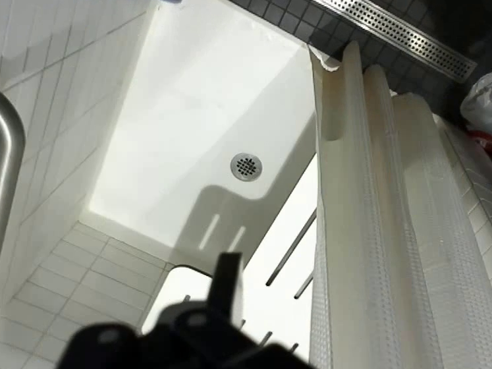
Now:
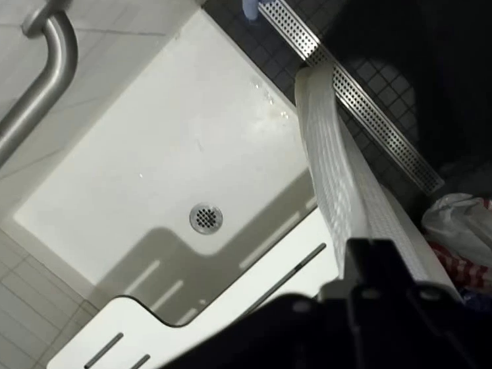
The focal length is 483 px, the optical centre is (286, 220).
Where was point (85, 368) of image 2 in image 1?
hidden
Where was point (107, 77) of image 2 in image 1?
[101, 75]
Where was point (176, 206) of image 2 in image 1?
[217, 163]
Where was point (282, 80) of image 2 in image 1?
[272, 10]
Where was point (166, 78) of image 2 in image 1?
[164, 47]
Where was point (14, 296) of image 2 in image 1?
[107, 277]
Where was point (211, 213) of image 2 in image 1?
[249, 161]
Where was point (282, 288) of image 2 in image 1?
[314, 230]
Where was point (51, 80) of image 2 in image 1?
[7, 145]
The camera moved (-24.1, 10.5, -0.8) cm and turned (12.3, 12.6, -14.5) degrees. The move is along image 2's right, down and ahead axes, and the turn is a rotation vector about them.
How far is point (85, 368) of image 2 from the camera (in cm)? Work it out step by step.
Same point in image 1: hidden, so can't triangulate
Depth ≈ 134.6 cm
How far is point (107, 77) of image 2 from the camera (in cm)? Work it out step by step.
Same point in image 1: (101, 75)
Lens distortion: small
Without the rotation = (101, 75) rotated by (-12.3, -12.6, 14.5) degrees = (14, 116)
Disparity in x = 14 − 107 = -93 px
Pixels from centre = 14 − 286 = -272 px
Depth = (focal length × move right − pixels from centre × move ahead) / disparity = (483 × (-24.1) − (-272) × (-0.8)) / (-93) = (-11640.3 − 217.6) / (-93) = -11857.9 / (-93) = 127.5 cm
